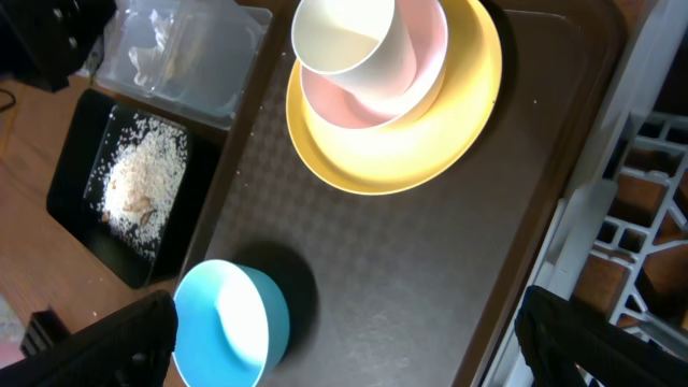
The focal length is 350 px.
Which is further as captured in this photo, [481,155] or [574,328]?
[481,155]

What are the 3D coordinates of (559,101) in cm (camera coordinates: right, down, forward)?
(15.0, -6.2, 23.7)

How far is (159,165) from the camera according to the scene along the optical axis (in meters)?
0.438

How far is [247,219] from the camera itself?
14.08 inches

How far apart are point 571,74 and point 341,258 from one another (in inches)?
8.61

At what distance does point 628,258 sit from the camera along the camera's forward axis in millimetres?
200

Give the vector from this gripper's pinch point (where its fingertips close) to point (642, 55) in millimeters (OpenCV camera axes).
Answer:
(129, -93, 53)

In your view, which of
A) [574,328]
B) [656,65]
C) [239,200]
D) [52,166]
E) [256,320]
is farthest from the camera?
[52,166]

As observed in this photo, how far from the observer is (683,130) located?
0.643 feet

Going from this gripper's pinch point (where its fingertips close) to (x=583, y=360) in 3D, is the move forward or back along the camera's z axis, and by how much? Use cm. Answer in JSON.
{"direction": "back", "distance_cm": 2.4}

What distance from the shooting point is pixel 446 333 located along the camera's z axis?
0.829 ft

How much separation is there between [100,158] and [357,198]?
42.7 cm

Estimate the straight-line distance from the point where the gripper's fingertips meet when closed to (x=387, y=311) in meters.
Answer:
0.195

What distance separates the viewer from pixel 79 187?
0.513m

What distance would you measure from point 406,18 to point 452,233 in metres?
0.160

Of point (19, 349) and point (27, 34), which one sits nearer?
point (27, 34)

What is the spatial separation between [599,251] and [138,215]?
480 millimetres

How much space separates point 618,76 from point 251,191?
0.309 metres

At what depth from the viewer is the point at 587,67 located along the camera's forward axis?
9.08 inches

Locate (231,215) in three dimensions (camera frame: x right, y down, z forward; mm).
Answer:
(-116, 25, 369)

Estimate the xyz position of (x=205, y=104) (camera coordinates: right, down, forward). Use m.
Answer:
(-0.155, -0.101, 0.401)

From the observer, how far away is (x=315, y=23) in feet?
0.774

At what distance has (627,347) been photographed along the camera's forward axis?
0.202ft

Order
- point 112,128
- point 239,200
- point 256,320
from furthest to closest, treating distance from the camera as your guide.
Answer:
1. point 112,128
2. point 239,200
3. point 256,320

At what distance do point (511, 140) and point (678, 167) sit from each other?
0.090 m

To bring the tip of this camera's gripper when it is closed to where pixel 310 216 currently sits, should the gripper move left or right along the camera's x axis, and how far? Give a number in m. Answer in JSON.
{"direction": "left", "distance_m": 0.028}
